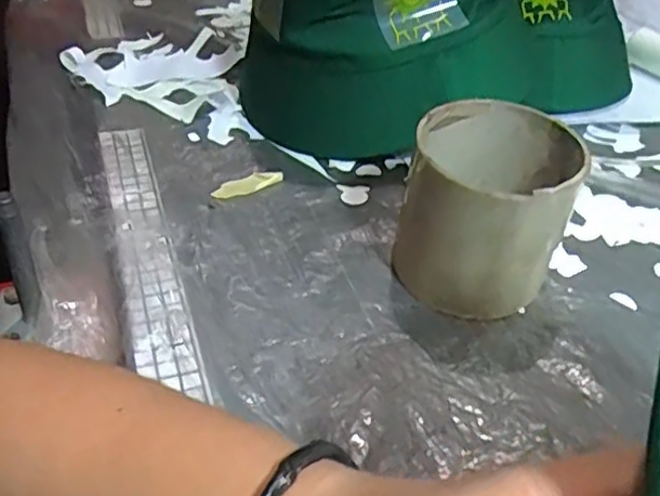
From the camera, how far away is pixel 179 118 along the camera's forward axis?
50.7cm

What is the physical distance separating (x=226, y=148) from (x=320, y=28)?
0.374 ft

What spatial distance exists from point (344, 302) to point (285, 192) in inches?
4.48

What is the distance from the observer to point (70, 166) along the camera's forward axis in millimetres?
449

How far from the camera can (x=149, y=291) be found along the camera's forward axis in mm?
362

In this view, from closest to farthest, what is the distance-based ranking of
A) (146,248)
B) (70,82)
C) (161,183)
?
1. (146,248)
2. (161,183)
3. (70,82)

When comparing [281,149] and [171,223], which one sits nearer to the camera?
[171,223]

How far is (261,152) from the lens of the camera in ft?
1.605

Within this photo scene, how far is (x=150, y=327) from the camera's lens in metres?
0.337

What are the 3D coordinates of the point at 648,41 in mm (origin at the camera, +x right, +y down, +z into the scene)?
(293, -189, 606)

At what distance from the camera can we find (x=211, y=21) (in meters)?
0.648

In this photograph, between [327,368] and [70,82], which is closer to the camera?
[327,368]

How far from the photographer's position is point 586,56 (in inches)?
21.33

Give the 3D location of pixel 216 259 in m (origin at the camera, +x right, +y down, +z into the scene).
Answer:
(-0.066, 0.007, 0.385)

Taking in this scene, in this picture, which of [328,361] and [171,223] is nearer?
[328,361]

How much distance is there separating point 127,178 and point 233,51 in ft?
0.601

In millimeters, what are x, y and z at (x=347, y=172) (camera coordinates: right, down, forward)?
(13, -54, 471)

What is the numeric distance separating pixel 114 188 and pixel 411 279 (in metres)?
0.207

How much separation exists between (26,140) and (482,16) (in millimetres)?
343

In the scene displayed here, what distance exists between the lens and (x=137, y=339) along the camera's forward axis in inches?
13.26

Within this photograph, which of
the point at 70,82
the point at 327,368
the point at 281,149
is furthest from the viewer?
the point at 70,82

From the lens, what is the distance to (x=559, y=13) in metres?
0.539

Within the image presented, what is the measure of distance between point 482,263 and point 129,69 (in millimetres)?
364
